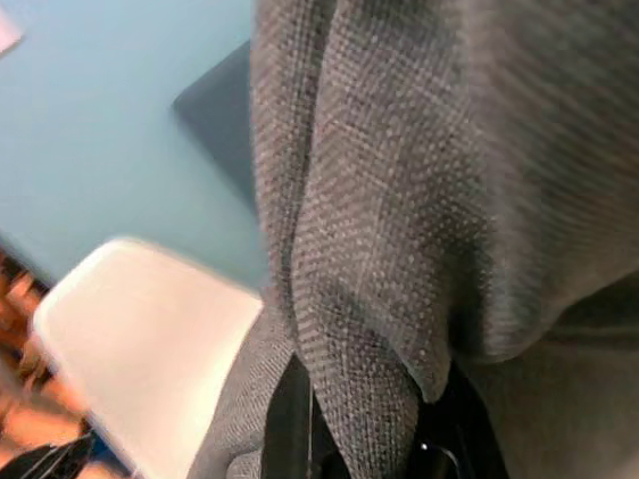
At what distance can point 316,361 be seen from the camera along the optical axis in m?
0.065

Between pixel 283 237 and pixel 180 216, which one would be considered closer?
pixel 283 237

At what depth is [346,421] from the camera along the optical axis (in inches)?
2.54

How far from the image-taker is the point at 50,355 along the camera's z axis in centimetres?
71.2

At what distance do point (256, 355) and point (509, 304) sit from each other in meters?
0.068

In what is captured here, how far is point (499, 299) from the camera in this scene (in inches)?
2.50

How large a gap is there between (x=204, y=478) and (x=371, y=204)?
0.097 meters

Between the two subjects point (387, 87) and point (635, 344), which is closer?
point (387, 87)

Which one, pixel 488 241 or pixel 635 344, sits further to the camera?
pixel 635 344

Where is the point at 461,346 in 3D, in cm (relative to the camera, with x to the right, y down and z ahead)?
(2.2, 1.7, 7.2)

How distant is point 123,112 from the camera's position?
2.686 ft

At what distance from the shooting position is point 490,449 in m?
0.065

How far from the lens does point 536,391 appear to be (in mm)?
97

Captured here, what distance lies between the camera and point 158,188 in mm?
865

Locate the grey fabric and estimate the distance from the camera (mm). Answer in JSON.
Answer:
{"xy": [437, 182], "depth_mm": 58}

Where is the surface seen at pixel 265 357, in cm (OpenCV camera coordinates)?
(-1.3, 2.8, 11.0)
